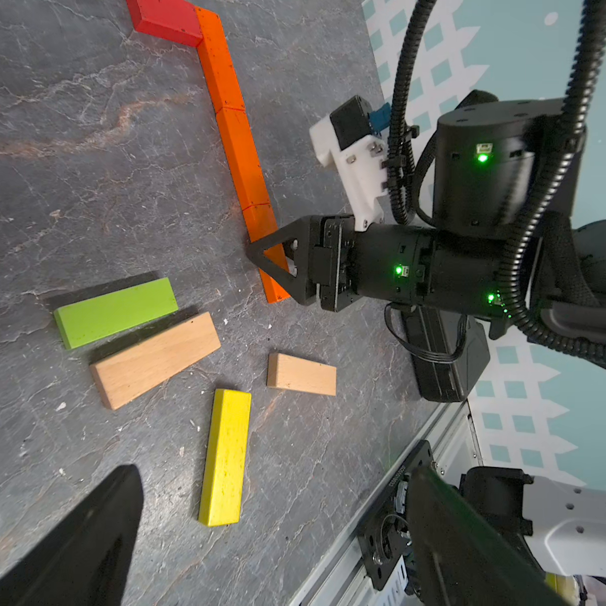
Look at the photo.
Question: the yellow block at column 232, row 402, width
A) 30 mm
B) 55 mm
Answer: A

Question: how long the green block at column 94, row 318 in real life
A) 53 mm
B) 26 mm
C) 37 mm
D) 75 mm
Answer: D

Question: I want the one farther from the camera, the green block at column 94, row 318 or the red block at column 164, row 19.
A) the red block
B) the green block
Answer: A

Question: Depth to the yellow block at column 232, row 402, please.
A) 270 mm
B) 127 mm
C) 185 mm
Answer: A

